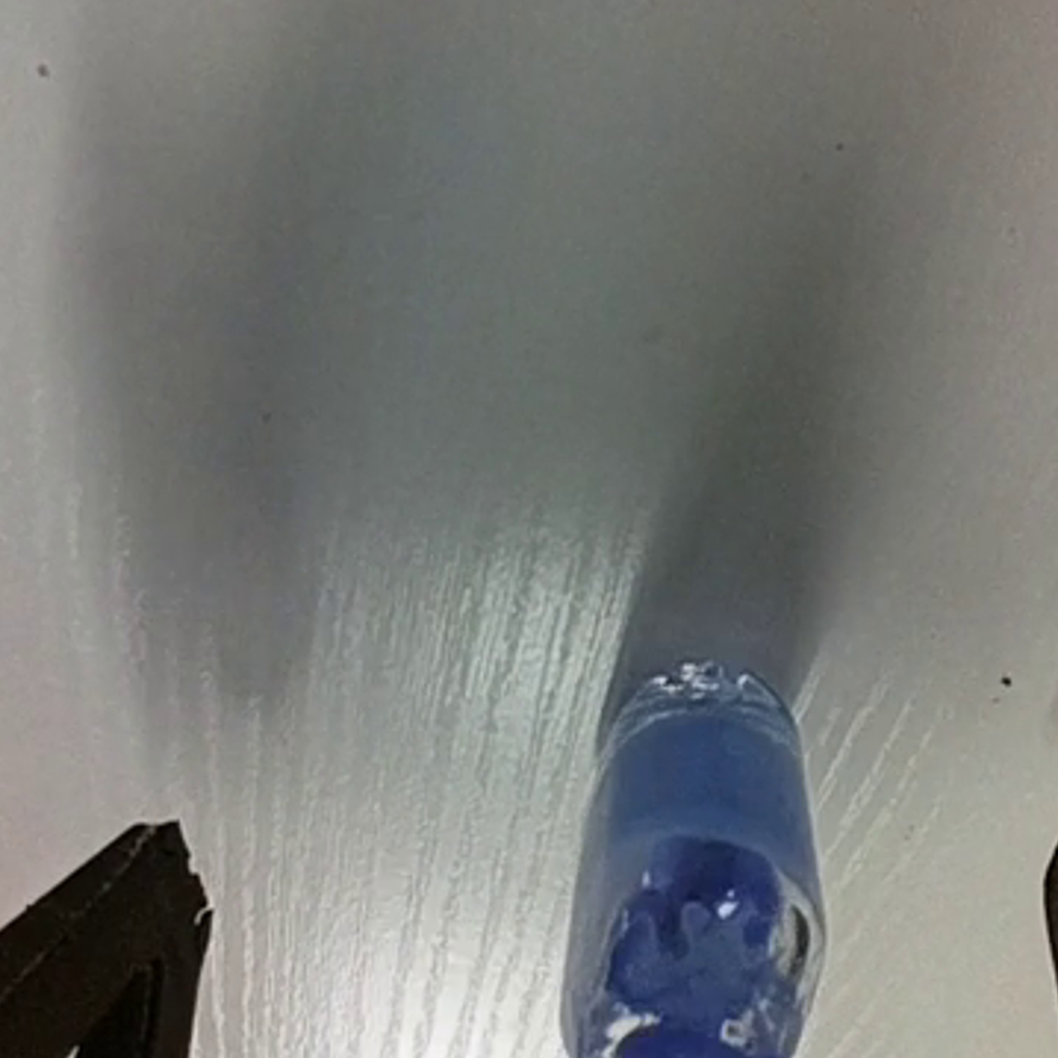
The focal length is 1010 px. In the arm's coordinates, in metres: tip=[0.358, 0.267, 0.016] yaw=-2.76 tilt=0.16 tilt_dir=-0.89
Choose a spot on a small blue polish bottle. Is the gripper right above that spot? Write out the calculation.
Small blue polish bottle: at (702, 894)
Where the gripper would land: (627, 781)
Gap right in the image ≈ 0.007 m
Gap up in the image ≈ 0.019 m (as if seen from straight overhead; perspective puts the point's pixel below the landing spot)
Image right, in the arm's axes = (cos(yaw), sin(yaw)) = (cos(-2.76), sin(-2.76)) = (-0.928, -0.372)
Image up, in the arm's axes = (-sin(yaw), cos(yaw)) = (0.372, -0.928)
Move = gap right * image right + gap up * image up = 0.007 * (-0.928, -0.372) + 0.019 * (0.372, -0.928) = (0.001, -0.020) m
Goal = tip + move = (0.358, 0.267) + (0.001, -0.020) = (0.359, 0.247) m
Length of the move = sqrt(0.001^2 + (-0.020)^2) = 0.02002 m
Lined up (within 0.02 m)? 0.02002 >= 0.02, so no
